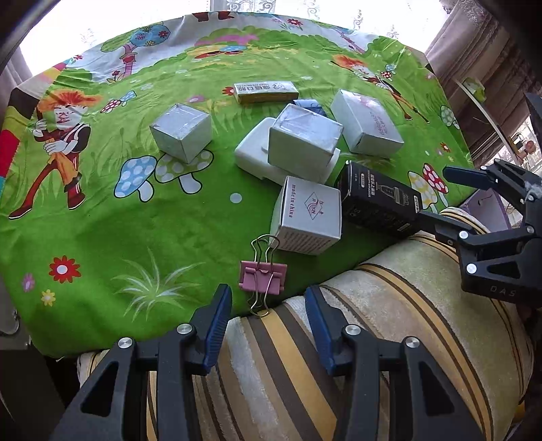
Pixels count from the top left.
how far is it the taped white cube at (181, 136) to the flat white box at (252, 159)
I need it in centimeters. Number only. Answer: 6.5
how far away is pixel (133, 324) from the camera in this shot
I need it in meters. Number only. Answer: 0.126
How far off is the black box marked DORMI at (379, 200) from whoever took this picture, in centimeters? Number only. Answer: 14.7
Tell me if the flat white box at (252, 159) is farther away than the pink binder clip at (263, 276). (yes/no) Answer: Yes.
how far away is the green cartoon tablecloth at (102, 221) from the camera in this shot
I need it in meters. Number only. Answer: 0.147
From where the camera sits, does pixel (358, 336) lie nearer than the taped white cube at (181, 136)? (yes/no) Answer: Yes.
